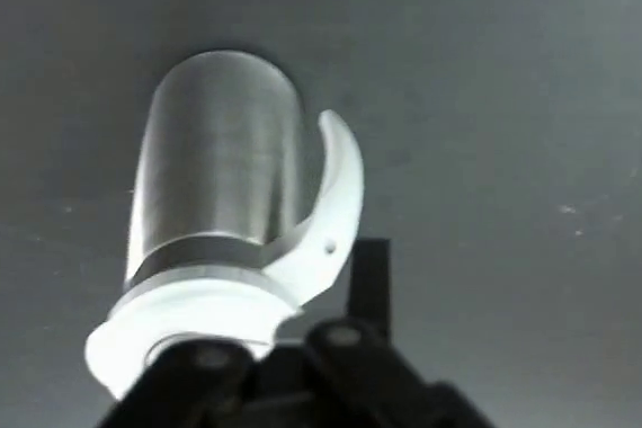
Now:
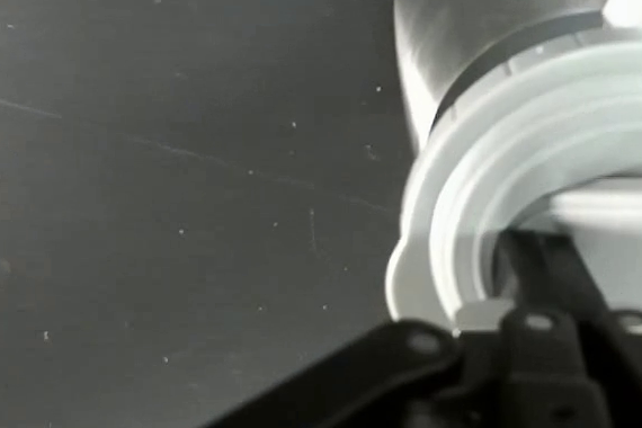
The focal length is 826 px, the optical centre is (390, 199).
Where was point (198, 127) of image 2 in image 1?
out of view
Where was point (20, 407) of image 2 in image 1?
out of view
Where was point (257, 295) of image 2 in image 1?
[43, 322]
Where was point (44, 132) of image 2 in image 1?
out of view
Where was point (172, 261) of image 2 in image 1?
out of view
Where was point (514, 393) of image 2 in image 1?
on the gripper
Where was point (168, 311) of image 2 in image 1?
out of view
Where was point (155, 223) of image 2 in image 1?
out of view
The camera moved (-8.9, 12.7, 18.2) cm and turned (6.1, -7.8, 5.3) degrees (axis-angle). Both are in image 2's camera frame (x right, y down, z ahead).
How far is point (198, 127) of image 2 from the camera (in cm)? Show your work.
In image 1: out of view, so can't triangulate
Depth ≈ 41.2 cm
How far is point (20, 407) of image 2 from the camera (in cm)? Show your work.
In image 1: out of view, so can't triangulate
Depth ≈ 48.2 cm
